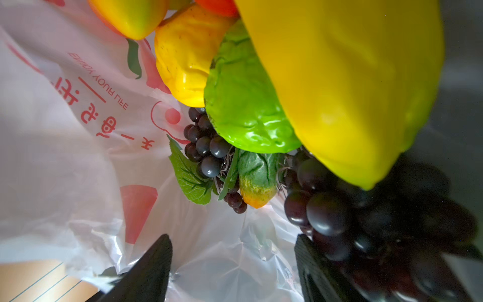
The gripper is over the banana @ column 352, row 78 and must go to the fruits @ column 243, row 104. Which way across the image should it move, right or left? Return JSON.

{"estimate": "left"}

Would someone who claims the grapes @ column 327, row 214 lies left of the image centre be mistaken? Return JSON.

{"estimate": "yes"}

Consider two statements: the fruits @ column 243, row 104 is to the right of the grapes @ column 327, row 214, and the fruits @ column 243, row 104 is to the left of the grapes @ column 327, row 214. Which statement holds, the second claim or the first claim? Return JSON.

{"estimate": "the second claim"}

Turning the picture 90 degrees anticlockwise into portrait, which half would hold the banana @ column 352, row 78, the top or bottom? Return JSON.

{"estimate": "top"}

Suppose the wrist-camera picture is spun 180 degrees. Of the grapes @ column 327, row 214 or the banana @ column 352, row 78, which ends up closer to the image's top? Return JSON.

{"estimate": "the grapes"}

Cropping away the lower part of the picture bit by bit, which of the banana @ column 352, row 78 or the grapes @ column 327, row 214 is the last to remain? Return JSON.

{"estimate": "the banana"}

